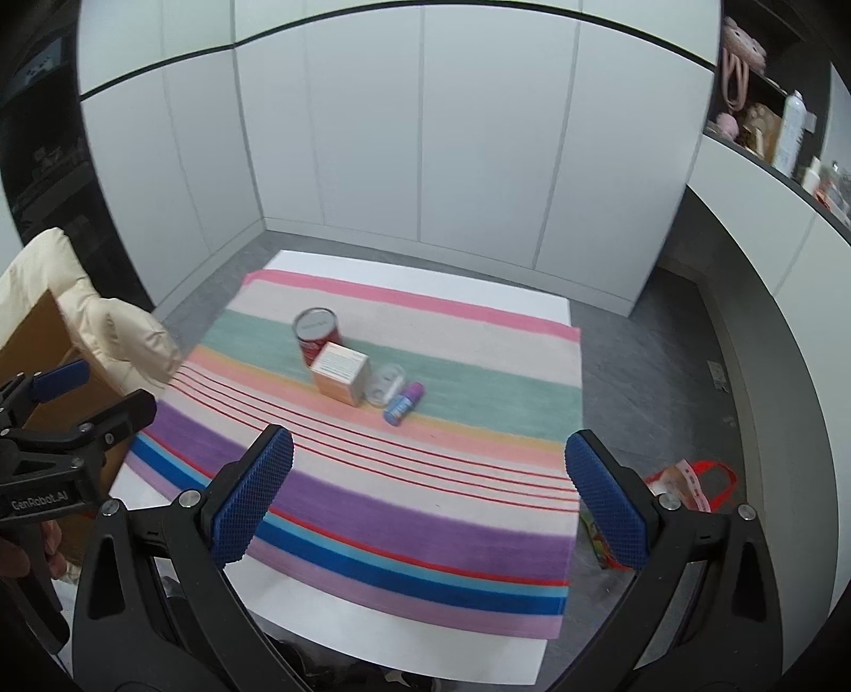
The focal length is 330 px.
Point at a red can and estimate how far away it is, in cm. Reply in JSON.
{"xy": [314, 328], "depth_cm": 37.6}
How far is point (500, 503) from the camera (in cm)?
29.8
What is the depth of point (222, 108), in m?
0.97
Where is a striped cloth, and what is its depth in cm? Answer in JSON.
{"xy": [444, 517], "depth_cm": 28.8}
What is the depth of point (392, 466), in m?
0.32
